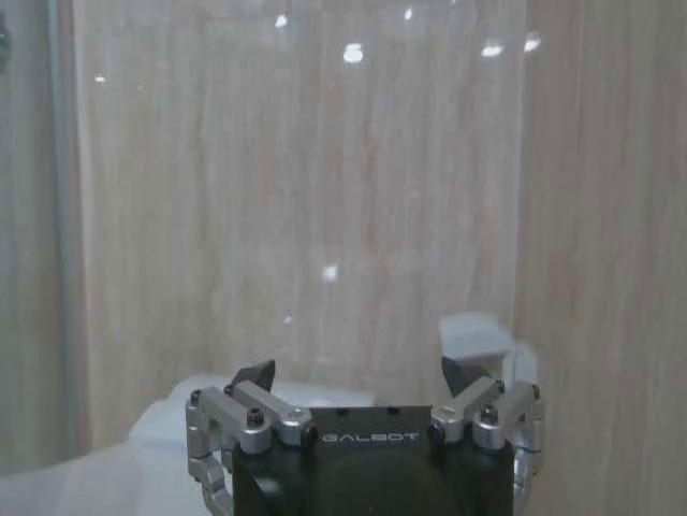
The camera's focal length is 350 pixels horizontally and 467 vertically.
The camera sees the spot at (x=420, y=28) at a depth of 72.8 cm.
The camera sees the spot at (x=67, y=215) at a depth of 85.3 cm.
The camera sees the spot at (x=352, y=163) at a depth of 74.9 cm.
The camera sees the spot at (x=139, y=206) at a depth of 85.3 cm.
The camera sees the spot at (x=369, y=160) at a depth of 74.3 cm.
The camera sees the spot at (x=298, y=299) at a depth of 77.6 cm.
